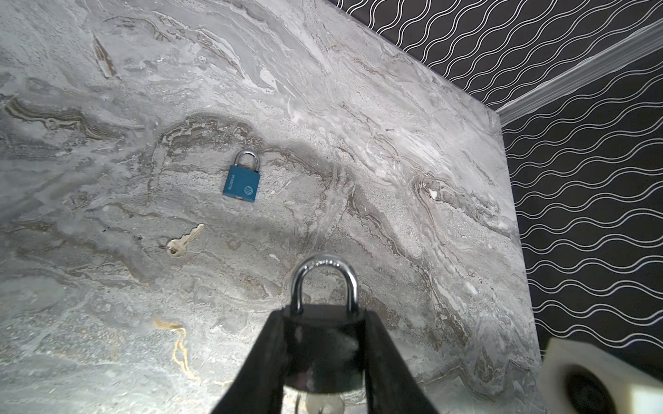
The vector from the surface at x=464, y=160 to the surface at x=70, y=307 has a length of 25.8 in.
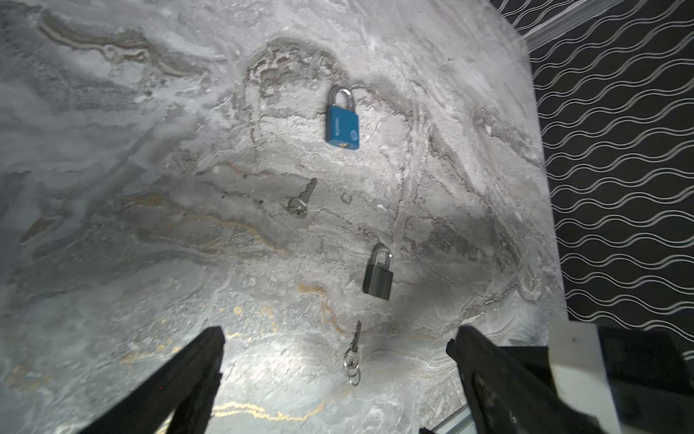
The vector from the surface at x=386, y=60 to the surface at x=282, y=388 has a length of 14.0 in.
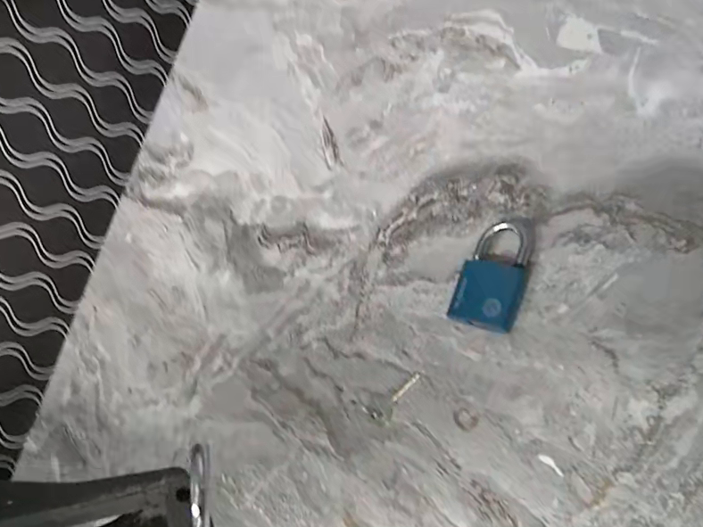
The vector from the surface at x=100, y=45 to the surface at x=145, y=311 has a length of 13.1 in.
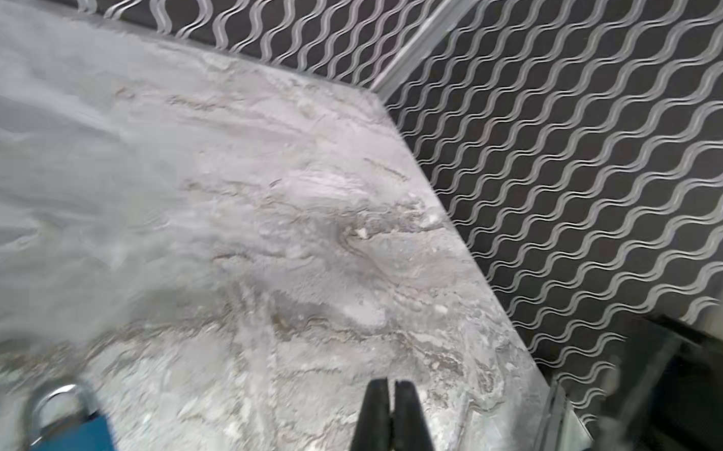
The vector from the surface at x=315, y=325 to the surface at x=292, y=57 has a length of 18.6 in.
